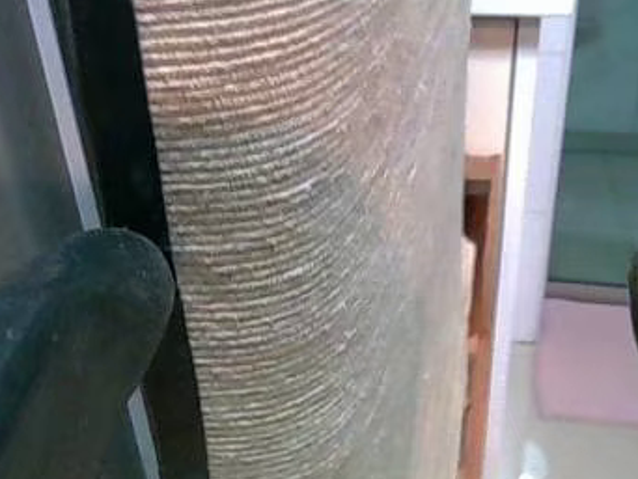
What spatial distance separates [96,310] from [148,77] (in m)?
0.03

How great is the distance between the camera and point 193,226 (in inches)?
4.30

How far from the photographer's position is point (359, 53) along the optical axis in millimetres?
113

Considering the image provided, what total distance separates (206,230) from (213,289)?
1.1 centimetres

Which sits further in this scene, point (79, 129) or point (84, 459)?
point (79, 129)

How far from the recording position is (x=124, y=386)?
91mm

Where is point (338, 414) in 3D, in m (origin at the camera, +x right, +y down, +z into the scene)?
(0.003, 0.032, 0.139)

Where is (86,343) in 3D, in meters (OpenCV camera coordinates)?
(-0.024, 0.011, 0.079)

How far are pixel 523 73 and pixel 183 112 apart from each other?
597mm

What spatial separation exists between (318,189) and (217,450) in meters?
0.05

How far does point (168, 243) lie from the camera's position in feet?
0.37

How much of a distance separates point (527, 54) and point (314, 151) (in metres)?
0.58

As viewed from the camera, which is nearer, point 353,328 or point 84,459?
point 84,459

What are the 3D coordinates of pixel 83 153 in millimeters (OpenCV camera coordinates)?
(-35, -13, 111)

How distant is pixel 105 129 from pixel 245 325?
1.44 inches

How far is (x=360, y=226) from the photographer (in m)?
0.13

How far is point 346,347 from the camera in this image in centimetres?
13.3

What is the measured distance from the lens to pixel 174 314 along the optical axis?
11.7 cm

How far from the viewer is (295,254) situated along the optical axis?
0.372 ft

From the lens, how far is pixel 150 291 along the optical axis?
10.1cm
